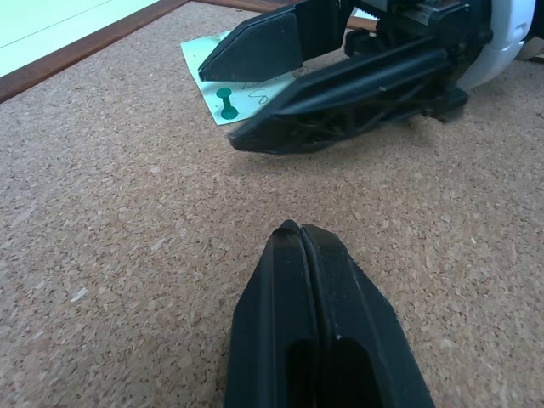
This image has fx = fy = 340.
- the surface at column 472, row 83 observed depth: 13.5 centimetres.
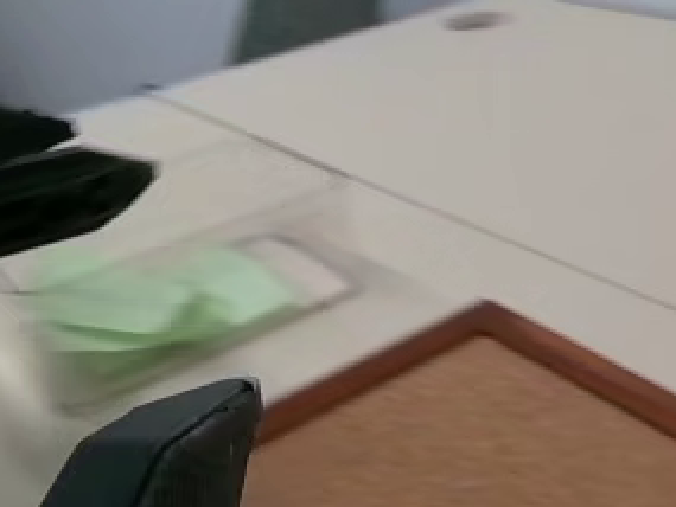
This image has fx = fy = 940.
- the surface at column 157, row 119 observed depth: 72.1 centimetres.
